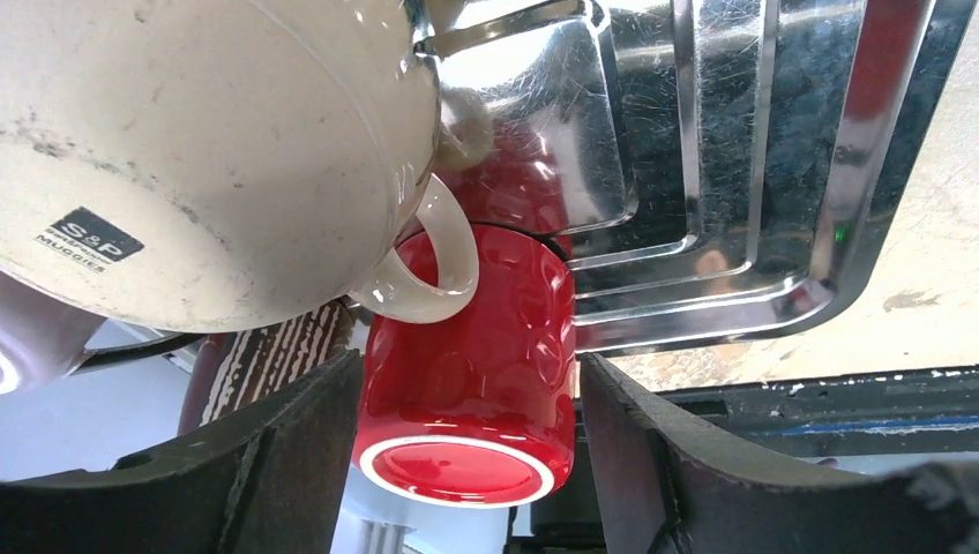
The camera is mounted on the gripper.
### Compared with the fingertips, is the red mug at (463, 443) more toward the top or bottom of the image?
Bottom

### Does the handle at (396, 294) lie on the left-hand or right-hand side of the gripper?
Left

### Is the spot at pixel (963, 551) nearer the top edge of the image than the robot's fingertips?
No

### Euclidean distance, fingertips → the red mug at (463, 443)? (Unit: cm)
2.7 cm

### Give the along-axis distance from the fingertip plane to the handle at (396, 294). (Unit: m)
0.005 m

